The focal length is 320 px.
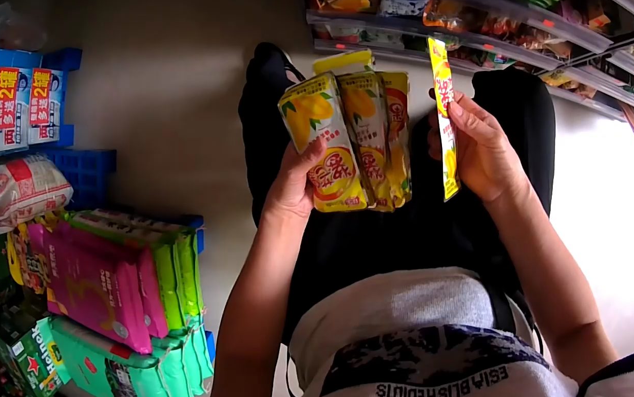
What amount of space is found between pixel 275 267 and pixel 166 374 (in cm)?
72.3

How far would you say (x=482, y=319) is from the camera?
270mm

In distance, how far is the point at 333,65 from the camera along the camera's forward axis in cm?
34.3

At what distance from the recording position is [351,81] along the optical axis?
32.1cm

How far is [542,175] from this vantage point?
384 mm

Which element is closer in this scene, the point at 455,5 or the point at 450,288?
the point at 450,288

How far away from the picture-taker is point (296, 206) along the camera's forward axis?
38.5cm

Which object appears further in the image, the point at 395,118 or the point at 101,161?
the point at 101,161

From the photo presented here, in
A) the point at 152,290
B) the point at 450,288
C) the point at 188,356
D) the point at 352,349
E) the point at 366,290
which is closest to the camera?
the point at 352,349

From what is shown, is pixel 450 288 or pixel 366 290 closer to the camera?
pixel 450 288

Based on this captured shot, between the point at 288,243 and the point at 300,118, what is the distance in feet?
0.50

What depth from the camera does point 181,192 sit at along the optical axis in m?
1.03

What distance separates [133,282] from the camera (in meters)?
0.68

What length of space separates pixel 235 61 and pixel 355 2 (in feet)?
1.67

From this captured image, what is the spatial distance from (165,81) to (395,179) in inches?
36.33

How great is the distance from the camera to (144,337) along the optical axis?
28.03 inches

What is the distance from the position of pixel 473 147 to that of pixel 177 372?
3.116 ft

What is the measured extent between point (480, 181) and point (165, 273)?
786 mm

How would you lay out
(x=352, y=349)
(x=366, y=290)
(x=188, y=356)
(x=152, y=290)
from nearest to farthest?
(x=352, y=349), (x=366, y=290), (x=152, y=290), (x=188, y=356)

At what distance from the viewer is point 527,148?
0.40 metres

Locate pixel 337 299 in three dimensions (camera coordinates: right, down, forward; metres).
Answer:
(0.023, 0.119, 0.359)

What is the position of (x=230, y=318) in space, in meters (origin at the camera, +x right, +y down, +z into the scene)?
(-0.105, 0.140, 0.346)

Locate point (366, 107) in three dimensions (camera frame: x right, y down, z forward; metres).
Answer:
(0.050, -0.094, 0.314)
